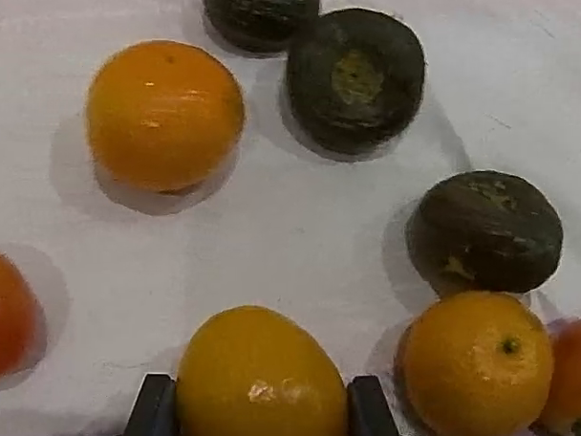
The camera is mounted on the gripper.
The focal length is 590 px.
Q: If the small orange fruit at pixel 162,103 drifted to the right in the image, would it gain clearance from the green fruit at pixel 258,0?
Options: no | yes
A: no
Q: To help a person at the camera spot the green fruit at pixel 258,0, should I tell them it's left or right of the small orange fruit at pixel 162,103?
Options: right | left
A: right
